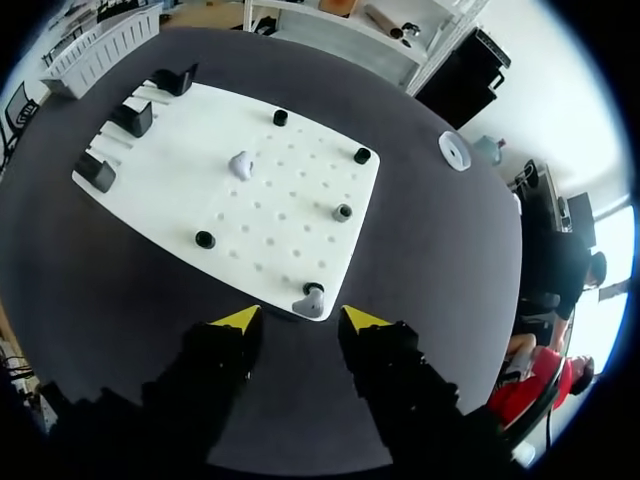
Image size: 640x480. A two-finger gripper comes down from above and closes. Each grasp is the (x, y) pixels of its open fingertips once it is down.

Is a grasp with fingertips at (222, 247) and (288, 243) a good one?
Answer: No

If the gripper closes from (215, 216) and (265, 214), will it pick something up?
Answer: No

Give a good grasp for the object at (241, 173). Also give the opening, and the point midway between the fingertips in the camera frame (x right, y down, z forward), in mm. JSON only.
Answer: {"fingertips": [[217, 181], [264, 180]], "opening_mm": 35, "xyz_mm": [-48, -38, 144]}

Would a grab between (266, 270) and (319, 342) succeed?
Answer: Yes

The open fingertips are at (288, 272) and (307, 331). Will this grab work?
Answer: Yes

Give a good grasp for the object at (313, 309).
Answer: [[282, 270], [318, 333]]

